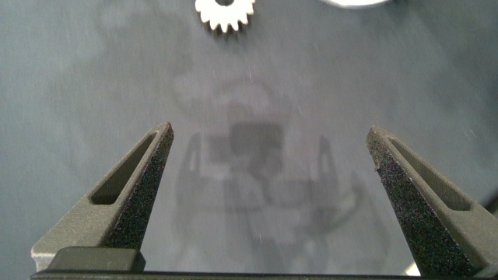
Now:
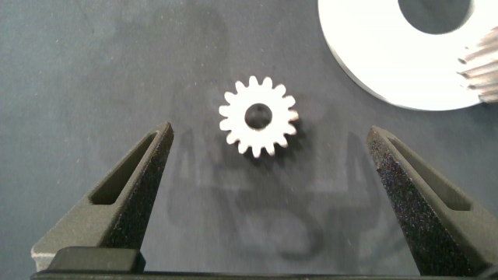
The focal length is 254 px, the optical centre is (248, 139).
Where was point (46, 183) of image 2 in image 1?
[50, 68]
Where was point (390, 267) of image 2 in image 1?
[333, 129]
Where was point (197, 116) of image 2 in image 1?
[177, 10]
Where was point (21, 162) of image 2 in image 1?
[27, 50]
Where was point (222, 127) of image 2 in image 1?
[198, 6]
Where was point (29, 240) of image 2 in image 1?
[39, 117]
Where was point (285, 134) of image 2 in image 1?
[248, 25]
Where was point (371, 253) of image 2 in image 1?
[318, 119]
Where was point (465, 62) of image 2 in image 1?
out of view
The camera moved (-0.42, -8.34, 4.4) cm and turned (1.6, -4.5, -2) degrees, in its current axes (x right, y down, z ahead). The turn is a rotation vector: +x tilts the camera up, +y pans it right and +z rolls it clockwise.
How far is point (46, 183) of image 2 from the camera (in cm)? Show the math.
In image 1: (50, 68)
Lens distortion: small
With the camera's turn undone = (50, 68) rotated by (-1.6, 4.5, 2) degrees = (84, 73)
Shift in y = 73 - 183 = -110 px
Pixels from centre = 73 - 139 = -66 px
Depth = (focal length * move down - pixels from centre * move ahead) / shift = (254 * (-8.34) - (-66) * 4.4) / (-110) = (-2118.36 - (-290.4)) / (-110) = -1827.96 / (-110) = 16.6 cm
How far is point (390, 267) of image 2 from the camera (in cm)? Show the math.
In image 1: (333, 129)
Lens distortion: small
With the camera's turn undone = (333, 129) rotated by (-1.6, 4.5, 2) degrees = (356, 139)
Shift in y = 139 - 267 = -128 px
Pixels from centre = 139 - 139 = 0 px
Depth = (focal length * move down - pixels from centre * move ahead) / shift = (254 * (-8.34) - 0 * 4.4) / (-128) = (-2118.36 - 0) / (-128) = -2118.36 / (-128) = 16.5 cm
